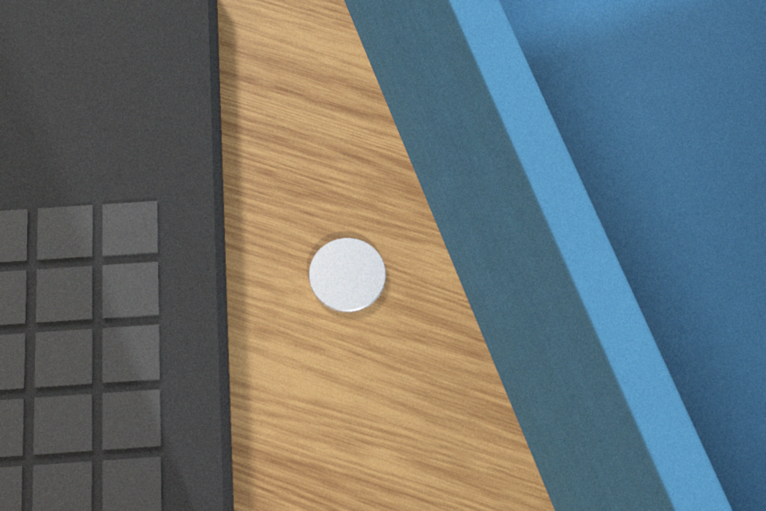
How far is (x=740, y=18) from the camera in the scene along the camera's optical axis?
16.36 inches

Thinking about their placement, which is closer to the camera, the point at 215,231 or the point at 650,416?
the point at 650,416

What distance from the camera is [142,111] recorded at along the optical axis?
393 mm

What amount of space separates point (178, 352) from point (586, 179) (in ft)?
0.44

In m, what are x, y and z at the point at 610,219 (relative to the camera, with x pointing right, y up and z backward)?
(0.069, 0.011, -0.393)

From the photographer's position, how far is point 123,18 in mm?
404

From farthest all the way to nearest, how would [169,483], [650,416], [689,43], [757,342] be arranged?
[689,43] > [757,342] > [169,483] > [650,416]

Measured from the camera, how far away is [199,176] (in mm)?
386

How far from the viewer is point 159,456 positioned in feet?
1.18

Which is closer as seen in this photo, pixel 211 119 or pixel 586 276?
pixel 586 276

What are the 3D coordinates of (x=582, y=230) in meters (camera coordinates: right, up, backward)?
(0.041, 0.005, -0.266)

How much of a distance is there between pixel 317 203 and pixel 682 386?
12.1 centimetres

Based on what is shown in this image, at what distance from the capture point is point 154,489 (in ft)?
1.16

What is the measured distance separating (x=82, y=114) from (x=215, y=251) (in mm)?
61

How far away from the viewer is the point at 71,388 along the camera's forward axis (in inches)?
14.36

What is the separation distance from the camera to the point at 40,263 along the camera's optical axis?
377 millimetres

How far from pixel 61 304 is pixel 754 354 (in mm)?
201
